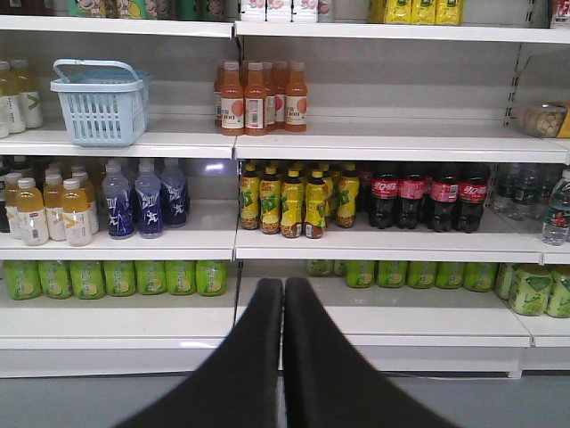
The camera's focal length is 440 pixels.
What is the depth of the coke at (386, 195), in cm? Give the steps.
Real size ≈ 7.5 cm
Edge pixels: (371, 194), (396, 196)
Size in the image = √((396 − 371)² + (196 − 194)²) = 25 px
Depth = focal length × real size / size in the image = 440 × 7.5 / 25 = 132.0 cm
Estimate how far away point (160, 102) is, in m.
1.428
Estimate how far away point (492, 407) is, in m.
1.268
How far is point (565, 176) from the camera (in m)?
1.255
